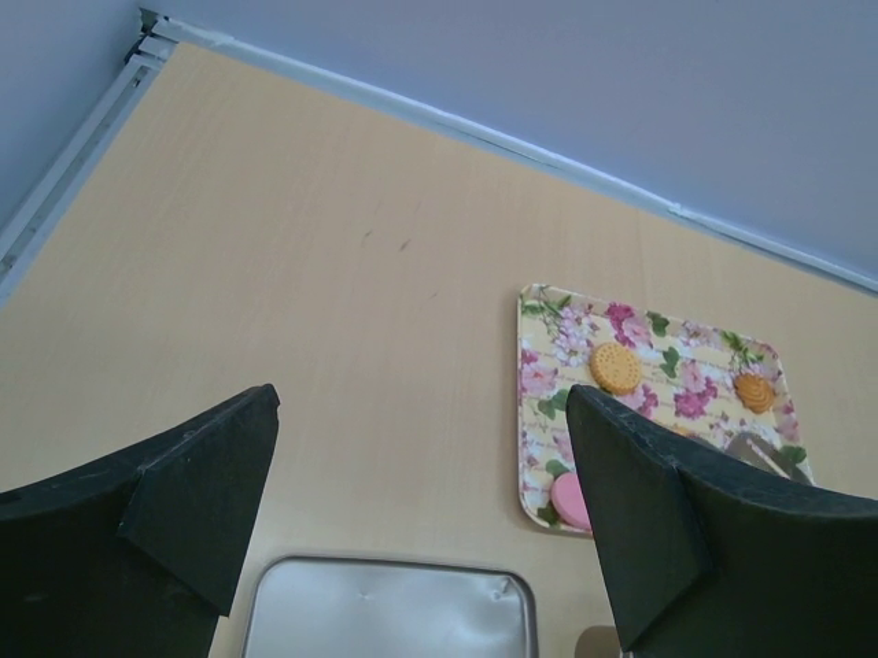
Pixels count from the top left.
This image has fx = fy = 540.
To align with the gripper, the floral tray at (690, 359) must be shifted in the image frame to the left.
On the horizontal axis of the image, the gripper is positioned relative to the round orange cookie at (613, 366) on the left.
